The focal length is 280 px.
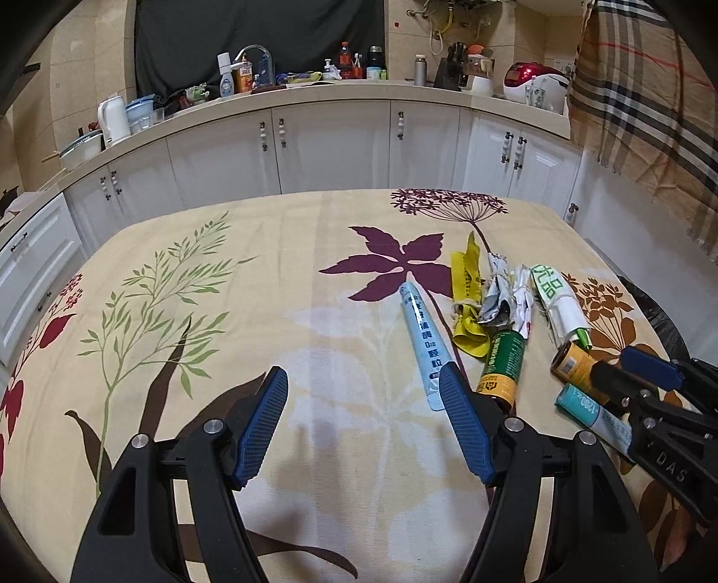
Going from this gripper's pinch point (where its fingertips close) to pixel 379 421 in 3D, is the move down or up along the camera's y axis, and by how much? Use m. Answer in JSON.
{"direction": "down", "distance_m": 0.030}

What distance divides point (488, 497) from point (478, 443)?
0.068 metres

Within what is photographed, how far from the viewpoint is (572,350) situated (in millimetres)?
138

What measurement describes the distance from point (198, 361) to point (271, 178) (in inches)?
37.86

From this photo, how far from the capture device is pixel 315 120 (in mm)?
823

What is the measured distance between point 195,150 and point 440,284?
1050 millimetres

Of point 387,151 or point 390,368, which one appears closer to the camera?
point 390,368

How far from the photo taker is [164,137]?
701mm

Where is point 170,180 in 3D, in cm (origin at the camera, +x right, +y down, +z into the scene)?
(-76.8, -48.0, 82.5)

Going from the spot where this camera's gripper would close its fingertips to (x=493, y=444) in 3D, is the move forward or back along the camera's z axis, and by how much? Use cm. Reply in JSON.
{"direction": "back", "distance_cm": 6.4}

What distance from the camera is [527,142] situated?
0.639 m

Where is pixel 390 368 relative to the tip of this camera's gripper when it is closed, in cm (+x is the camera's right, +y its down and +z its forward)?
(1.7, 0.6, 3.1)

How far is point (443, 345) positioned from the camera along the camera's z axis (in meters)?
0.161

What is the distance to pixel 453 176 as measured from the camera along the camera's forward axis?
1069mm

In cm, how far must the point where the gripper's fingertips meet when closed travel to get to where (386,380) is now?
3.1

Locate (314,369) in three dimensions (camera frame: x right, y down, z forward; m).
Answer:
(-0.029, 0.041, 0.161)

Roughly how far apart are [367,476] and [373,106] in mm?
1060

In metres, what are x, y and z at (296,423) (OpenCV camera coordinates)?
(-0.036, 0.066, 0.135)

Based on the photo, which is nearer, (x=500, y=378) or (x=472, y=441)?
(x=472, y=441)

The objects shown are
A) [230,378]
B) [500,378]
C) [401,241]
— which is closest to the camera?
[500,378]

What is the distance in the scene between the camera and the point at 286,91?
0.711 meters

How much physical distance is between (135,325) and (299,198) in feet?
0.843

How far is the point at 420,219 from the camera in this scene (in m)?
0.298

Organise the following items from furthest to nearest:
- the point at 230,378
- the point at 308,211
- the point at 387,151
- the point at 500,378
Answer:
the point at 387,151, the point at 308,211, the point at 230,378, the point at 500,378

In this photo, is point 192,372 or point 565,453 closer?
point 565,453

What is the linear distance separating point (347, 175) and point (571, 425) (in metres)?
1.066

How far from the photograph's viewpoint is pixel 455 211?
1.035 feet
